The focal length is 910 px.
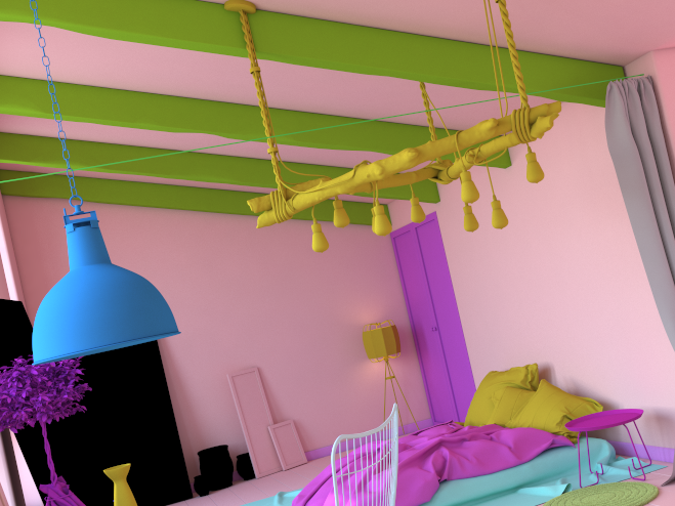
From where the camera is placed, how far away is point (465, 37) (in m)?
6.03

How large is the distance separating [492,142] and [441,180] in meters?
0.94

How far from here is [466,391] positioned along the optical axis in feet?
34.1

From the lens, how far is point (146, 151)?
9309mm

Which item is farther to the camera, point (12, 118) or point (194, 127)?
point (12, 118)

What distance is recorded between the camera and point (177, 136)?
29.1ft

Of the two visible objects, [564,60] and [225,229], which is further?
[225,229]

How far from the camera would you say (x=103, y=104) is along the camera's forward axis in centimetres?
744

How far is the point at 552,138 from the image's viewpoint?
7.53 m

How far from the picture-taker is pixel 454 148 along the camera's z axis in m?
4.98

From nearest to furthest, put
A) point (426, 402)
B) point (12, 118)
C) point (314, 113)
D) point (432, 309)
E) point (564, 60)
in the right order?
point (564, 60) → point (314, 113) → point (12, 118) → point (432, 309) → point (426, 402)

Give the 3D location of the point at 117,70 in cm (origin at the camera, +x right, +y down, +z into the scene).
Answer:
(-165, -137, 703)

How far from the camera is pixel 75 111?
24.2ft

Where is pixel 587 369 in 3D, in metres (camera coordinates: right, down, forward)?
(2.15, 1.00, 7.66)

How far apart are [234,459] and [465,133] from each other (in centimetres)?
705

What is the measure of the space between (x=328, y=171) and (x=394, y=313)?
2691mm

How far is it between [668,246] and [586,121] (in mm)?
1423

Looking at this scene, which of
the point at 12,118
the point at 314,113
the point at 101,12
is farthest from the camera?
the point at 12,118

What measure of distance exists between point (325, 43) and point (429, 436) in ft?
12.1

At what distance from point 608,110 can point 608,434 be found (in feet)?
9.62

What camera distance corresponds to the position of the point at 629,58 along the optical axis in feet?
20.5

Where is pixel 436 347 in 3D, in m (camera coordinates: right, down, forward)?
(1.21, 1.16, 10.99)

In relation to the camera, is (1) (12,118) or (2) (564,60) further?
(1) (12,118)
